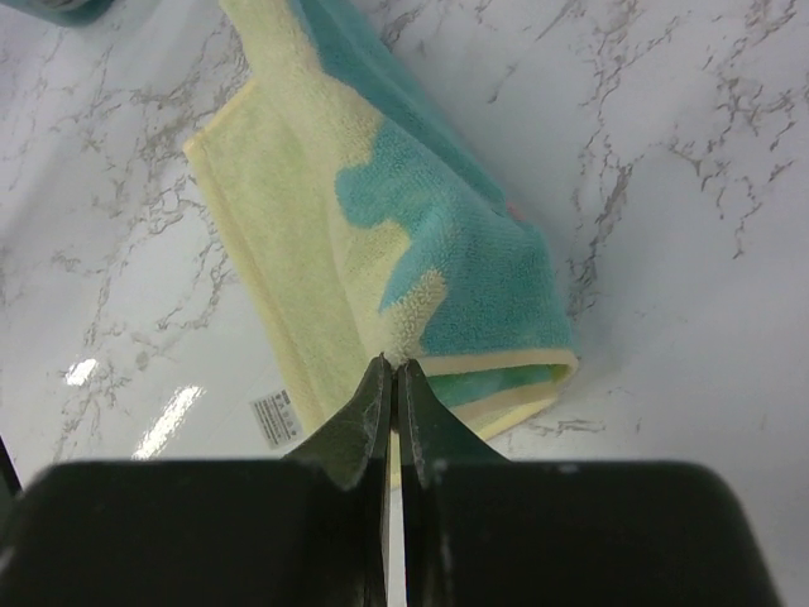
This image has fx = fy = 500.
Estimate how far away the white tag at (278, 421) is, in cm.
28.4
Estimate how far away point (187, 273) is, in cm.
31.9
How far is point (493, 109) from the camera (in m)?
0.237
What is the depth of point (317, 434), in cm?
9.2
